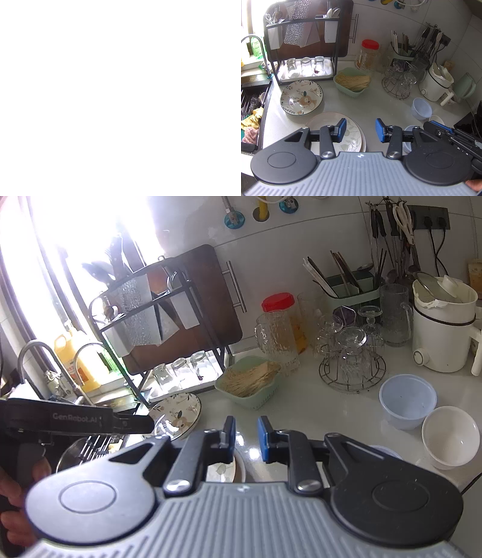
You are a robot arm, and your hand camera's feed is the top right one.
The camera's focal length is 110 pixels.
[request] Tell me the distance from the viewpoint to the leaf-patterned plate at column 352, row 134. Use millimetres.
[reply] 367
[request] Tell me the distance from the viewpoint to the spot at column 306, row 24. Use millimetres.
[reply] 306
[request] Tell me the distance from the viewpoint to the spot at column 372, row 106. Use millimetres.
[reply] 488
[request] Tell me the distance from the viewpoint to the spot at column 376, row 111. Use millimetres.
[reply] 474
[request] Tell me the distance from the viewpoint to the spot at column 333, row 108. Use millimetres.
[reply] 440
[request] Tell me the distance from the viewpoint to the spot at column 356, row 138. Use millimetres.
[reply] 356
